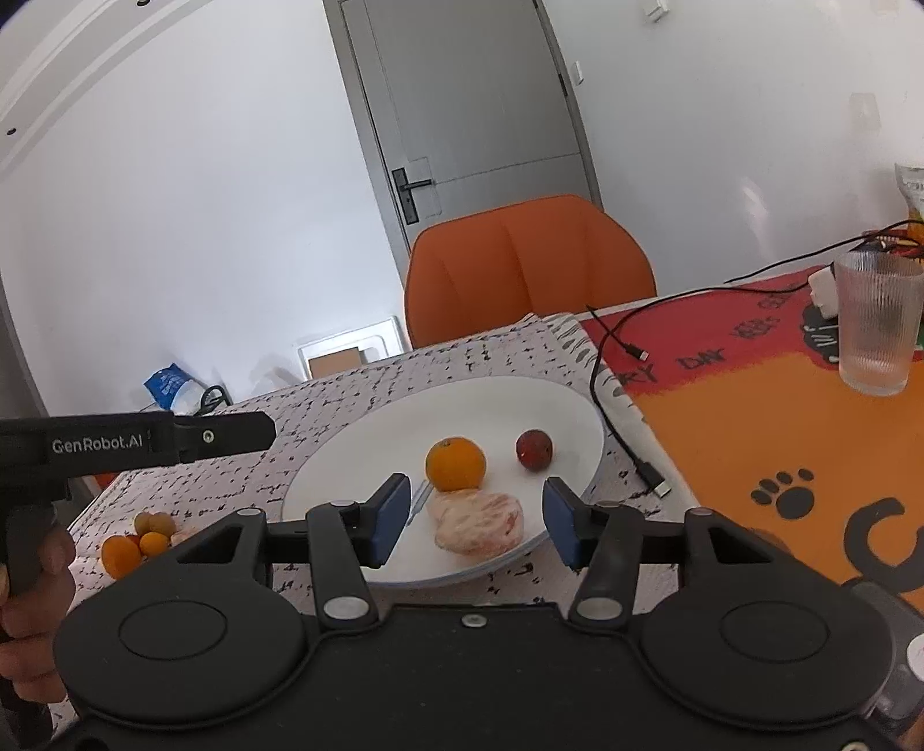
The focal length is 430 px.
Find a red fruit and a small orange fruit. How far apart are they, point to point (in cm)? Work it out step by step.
Red fruit: at (534, 447), depth ≈ 26.5 cm
Small orange fruit: at (457, 465), depth ≈ 26.0 cm
Difference in the image plane ≈ 4.9 cm
Depth difference = 26.5 - 26.0 = 0.5 cm
Distance = √(difference in the image plane² + depth difference²) = √(4.9² + 0.5²) = 4.9 cm
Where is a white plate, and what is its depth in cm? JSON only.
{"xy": [485, 410], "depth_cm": 33.0}
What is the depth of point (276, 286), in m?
1.72
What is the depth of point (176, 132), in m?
1.38
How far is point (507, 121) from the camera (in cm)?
150.7
